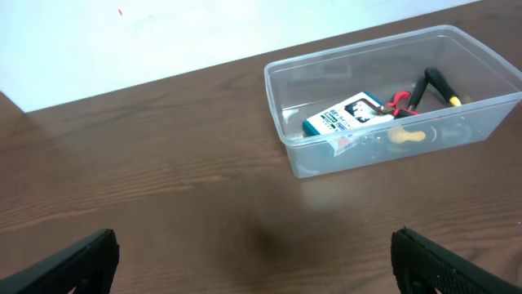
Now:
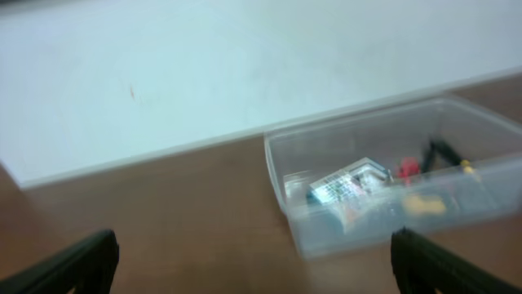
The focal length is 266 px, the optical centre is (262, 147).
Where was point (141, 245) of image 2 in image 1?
[154, 166]
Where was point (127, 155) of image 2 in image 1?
[125, 80]
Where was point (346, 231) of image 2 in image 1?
[337, 154]
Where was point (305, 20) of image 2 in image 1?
out of view
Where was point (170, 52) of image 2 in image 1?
out of view
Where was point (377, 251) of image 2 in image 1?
[361, 171]
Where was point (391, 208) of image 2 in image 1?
[377, 137]
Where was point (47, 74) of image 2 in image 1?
out of view
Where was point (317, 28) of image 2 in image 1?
out of view
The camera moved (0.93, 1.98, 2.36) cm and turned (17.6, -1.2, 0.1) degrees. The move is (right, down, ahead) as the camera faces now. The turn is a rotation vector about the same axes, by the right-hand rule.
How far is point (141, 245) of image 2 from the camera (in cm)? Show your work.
Match in image 1: (154, 166)
Lens distortion: small
With the camera's turn undone = (154, 166) rotated by (-17.6, 1.2, -0.1) degrees = (153, 252)
Disparity in x = 153 - 141 = 12 px
Pixels from centre = 153 - 262 = -109 px
Depth = (focal length × move right - pixels from centre × move ahead) / disparity = (266 × 0.93 - (-109) × 2.36) / 12 = (247.38 - (-257.24)) / 12 = 504.62 / 12 = 42.1 cm
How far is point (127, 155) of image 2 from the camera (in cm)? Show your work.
Match in image 1: (125, 80)
Lens distortion: small
With the camera's turn undone = (125, 80) rotated by (-17.6, 1.2, -0.1) degrees = (136, 164)
Disparity in x = 136 - 127 = 9 px, too small to triangulate
Estimated depth ≈ 65.6 cm
